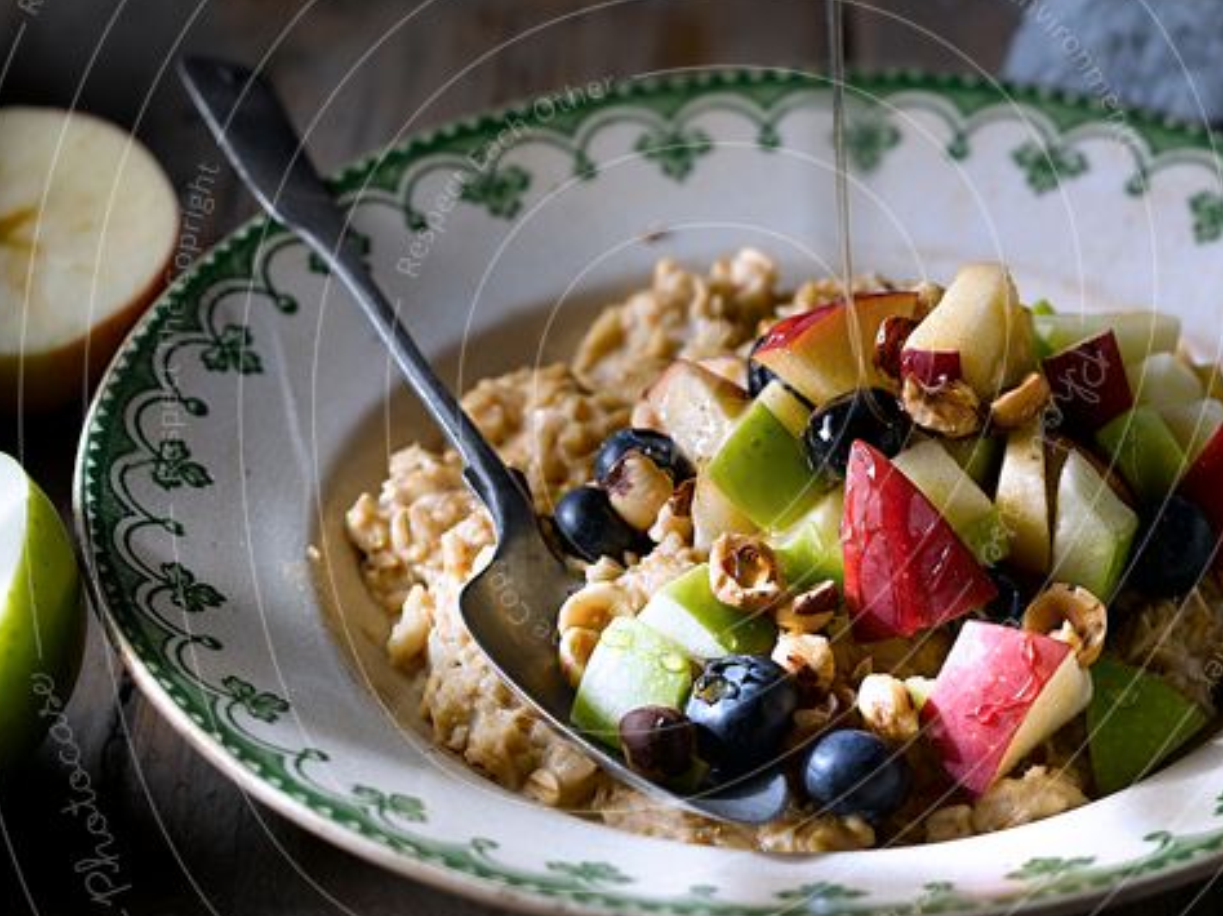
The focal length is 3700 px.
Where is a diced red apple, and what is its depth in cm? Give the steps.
Location: (901, 553)
Endpoints: (852, 447), (937, 625)
Size in pixels = √((937 - 852)² + (625 - 447)²) = 197 px
Actual size ≈ 3.1 cm
Distance from the camera = focal length × actual size / size in pixels = 3700 × 3.1 / 197 = 58.2 cm
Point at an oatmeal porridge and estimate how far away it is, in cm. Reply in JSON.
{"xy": [857, 558], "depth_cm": 58.0}
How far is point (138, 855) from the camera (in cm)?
59.0
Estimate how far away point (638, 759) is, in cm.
56.6
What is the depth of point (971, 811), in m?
0.558
